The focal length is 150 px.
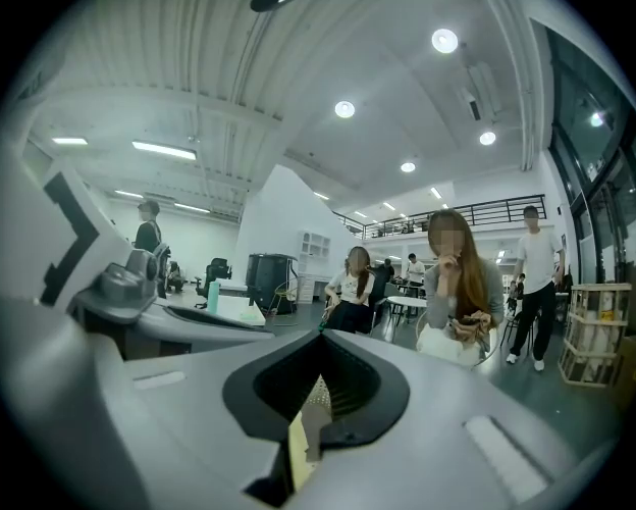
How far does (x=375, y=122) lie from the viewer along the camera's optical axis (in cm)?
347.8

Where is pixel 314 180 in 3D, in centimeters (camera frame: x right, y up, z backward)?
(-17.2, 339.4, -656.8)

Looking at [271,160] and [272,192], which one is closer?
[271,160]

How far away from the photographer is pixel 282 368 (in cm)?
6.9

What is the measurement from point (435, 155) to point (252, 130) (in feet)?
18.23

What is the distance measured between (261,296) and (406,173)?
637.3 cm

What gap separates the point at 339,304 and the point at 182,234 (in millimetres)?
5587

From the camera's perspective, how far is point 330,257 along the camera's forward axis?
4.65 m

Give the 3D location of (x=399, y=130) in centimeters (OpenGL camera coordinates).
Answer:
(236.5, 370.0, -347.2)

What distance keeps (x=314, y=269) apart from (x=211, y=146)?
3.61 meters

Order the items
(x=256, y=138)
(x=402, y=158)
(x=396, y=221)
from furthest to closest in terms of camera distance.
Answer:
(x=396, y=221) → (x=402, y=158) → (x=256, y=138)

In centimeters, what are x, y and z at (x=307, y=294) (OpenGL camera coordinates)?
(-26.4, -96.3, -370.3)

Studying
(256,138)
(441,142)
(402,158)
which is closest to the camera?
(256,138)

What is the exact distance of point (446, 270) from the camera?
1.793ft

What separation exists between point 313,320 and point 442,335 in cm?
230.0

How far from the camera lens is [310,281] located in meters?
3.80

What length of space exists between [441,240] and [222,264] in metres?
3.37

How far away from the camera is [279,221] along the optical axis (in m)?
3.76

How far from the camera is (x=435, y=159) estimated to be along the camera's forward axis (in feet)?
13.13

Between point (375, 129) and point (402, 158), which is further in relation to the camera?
point (402, 158)

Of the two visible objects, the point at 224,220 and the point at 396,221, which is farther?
the point at 396,221

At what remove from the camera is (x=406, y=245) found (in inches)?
223.94

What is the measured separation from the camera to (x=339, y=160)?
5.43 m
